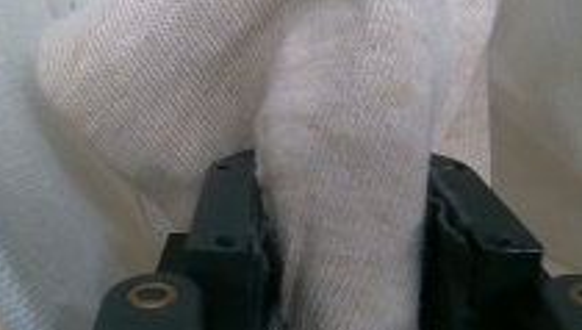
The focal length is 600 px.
sensor-to-bunched pale cloth at (x=339, y=126) distance ... 3.3 inches
point (x=322, y=98) range from camera ... 3.4 inches
depth of point (x=253, y=253) ... 3.1 inches
lens-to-point (x=361, y=195) distance ... 3.4 inches
viewer distance to point (x=533, y=309) ... 3.1 inches
3D distance between point (x=522, y=311) and the bunched pale cloth at (x=339, y=126) ... 1.4 inches
point (x=522, y=311) observed depth ... 3.1 inches
